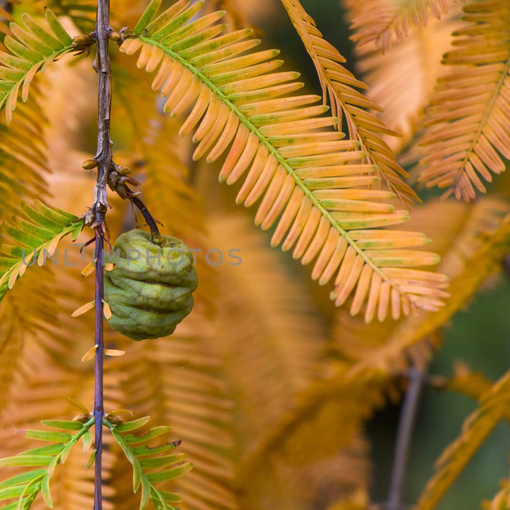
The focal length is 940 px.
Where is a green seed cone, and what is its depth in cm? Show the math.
Position in the image: (149, 285)
Endpoints: (142, 340), (151, 235)
Size in pixels = sqrt((151 - 142)**2 + (340 - 235)**2) = 105 px
True size ~ 1.9 cm
Distance = focal length * true size / size in pixels = 940 * 1.9 / 105 = 17.0 cm
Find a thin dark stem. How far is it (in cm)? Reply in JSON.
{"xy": [147, 217], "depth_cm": 17.5}
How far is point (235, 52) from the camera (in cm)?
17.0
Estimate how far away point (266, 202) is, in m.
0.170
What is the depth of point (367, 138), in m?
0.174
